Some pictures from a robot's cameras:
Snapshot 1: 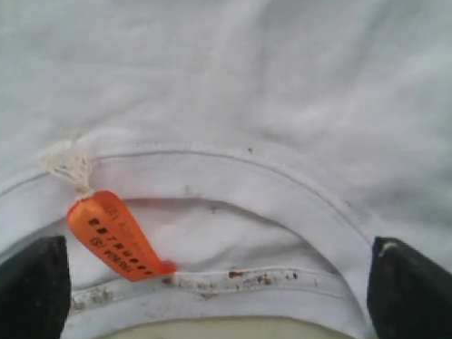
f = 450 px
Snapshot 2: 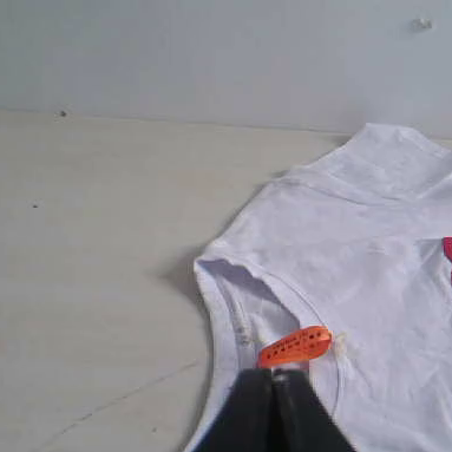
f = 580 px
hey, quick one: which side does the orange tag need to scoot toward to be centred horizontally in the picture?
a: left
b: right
a: left
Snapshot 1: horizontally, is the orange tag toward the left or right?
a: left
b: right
a: left
